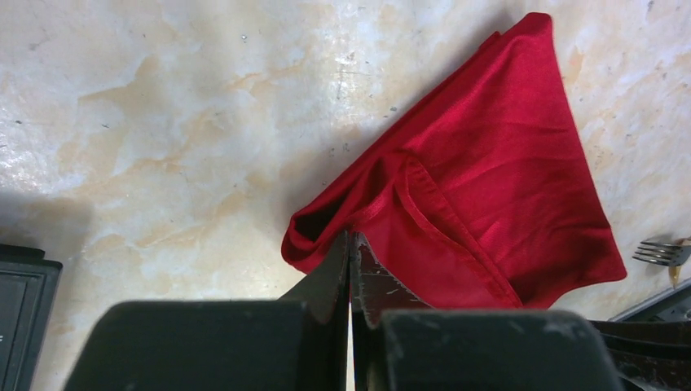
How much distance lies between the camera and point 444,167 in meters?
0.188

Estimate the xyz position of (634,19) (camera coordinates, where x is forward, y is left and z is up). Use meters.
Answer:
(0.196, -0.159, 0.099)

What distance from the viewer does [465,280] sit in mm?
230

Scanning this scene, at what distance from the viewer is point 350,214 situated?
16.9cm

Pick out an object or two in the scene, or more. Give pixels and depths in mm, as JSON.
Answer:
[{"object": "fork", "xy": [662, 252], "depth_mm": 328}]

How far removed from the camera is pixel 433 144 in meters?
0.177

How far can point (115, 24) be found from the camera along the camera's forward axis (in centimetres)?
11.1

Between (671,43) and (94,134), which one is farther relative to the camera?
(671,43)

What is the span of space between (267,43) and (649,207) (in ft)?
1.108

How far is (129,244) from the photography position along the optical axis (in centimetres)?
14.3

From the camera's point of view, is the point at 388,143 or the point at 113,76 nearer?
the point at 113,76

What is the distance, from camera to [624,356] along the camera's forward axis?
8.75 inches

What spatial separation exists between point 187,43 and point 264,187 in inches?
2.47

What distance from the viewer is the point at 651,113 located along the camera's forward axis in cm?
24.0

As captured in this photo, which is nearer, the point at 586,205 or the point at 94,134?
the point at 94,134

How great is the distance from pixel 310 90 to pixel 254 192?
50 mm

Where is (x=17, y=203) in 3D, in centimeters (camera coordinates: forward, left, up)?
(12.2, 11.7, -0.3)

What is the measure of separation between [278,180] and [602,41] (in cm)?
19.3
